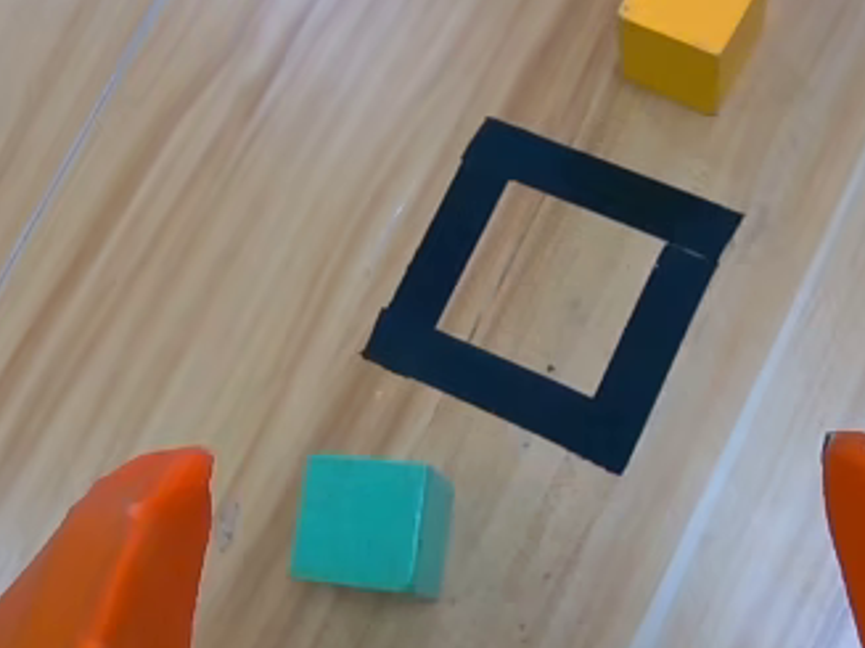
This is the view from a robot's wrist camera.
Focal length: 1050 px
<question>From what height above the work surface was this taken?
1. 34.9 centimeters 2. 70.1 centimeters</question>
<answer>1</answer>
